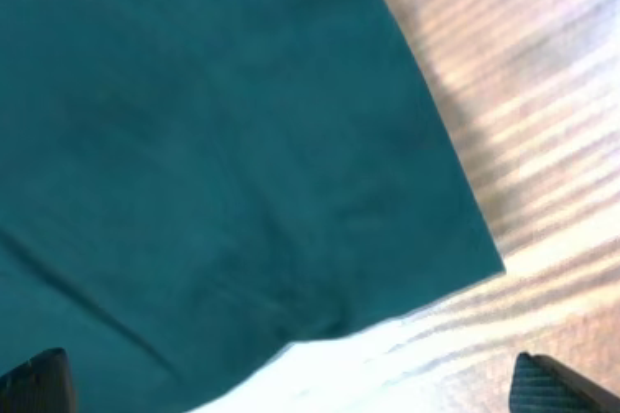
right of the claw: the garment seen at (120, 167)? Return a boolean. false
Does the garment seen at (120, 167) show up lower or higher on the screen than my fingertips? higher
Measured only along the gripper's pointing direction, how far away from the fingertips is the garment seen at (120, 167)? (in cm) roughly 11.7 cm
